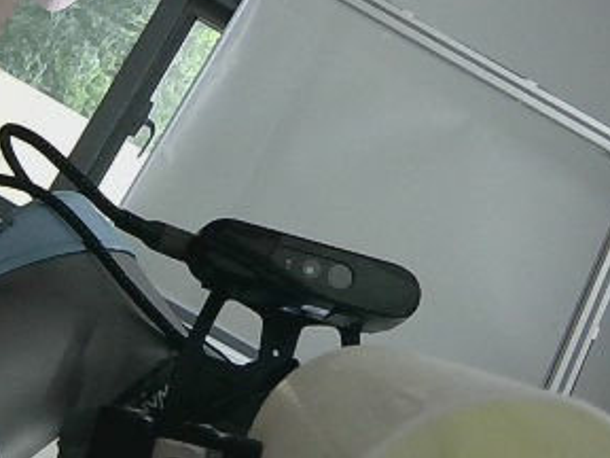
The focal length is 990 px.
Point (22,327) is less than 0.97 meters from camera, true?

yes

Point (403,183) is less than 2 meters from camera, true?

no

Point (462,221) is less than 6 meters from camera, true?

yes

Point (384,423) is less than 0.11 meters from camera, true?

no

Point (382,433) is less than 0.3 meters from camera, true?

yes

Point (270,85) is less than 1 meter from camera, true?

no

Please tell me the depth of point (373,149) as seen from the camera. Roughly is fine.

approximately 2.7 meters

